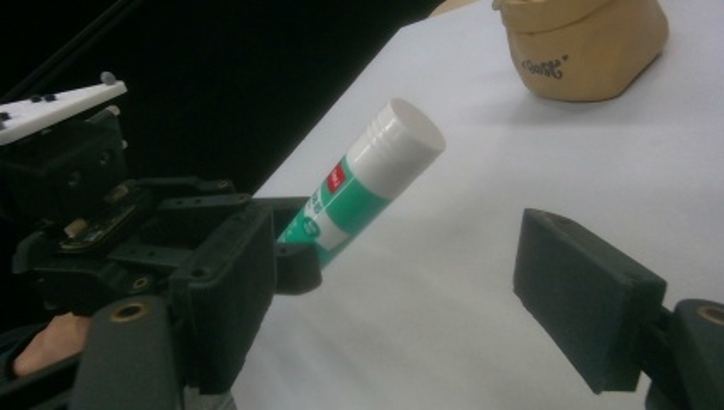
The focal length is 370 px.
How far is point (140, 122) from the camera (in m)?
1.020
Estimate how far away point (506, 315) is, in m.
0.181
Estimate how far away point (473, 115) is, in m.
0.308
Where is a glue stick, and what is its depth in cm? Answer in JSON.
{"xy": [398, 146], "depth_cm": 12.2}
